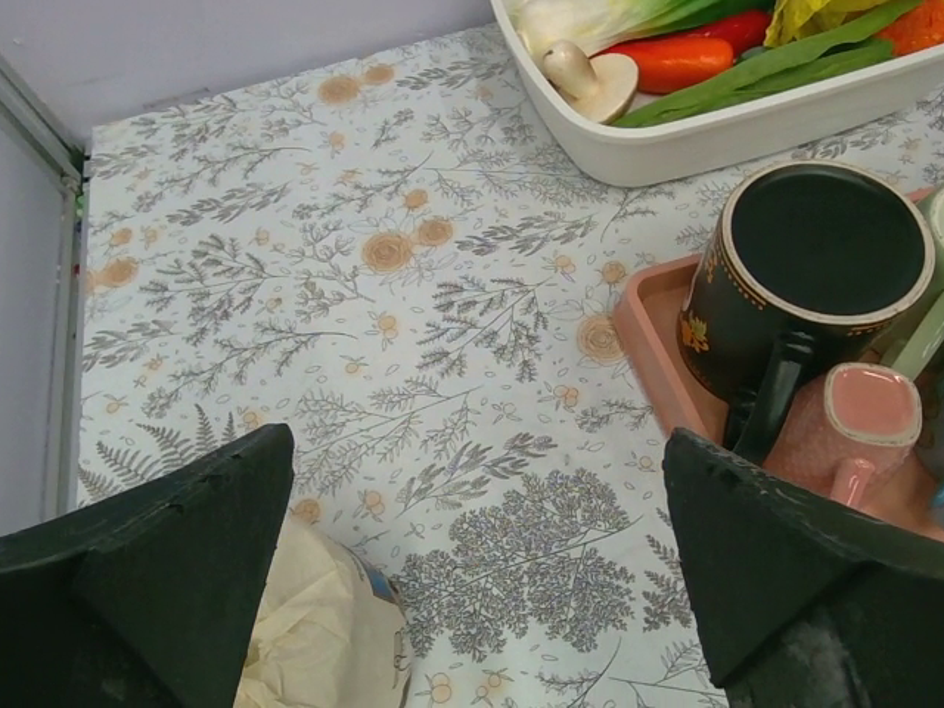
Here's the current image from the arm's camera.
<question>Is the mug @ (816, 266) situated farther than 4 inches from the tips of the gripper's fingers, straight-line?</question>
<answer>yes</answer>
<question>So if the mug @ (816, 266) were to go to where the small cup @ (854, 416) is, what's that move in the camera's left/right, up/down and forward/back? In inches, please. Positive means right and down and forward.</question>
<answer>[0.4, 2.9, -0.6]</answer>
